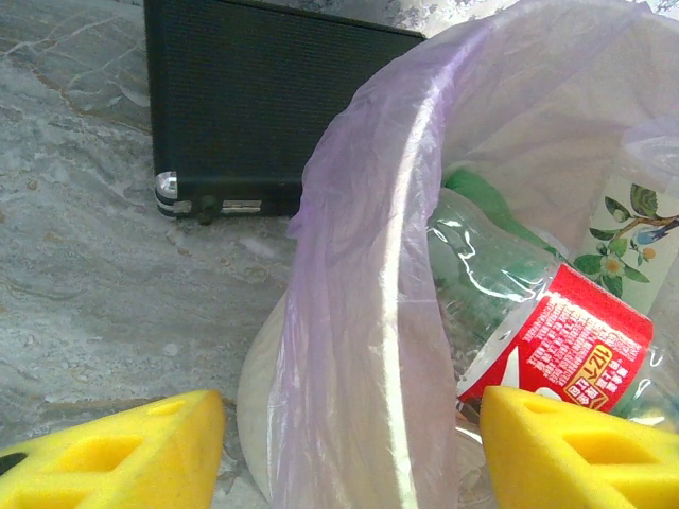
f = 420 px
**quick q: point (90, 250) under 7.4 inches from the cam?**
No.

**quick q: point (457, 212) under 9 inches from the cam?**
Yes.

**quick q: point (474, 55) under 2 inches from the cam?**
No.

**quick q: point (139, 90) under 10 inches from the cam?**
No.

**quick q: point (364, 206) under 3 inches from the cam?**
No.

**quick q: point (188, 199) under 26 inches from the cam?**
Yes.

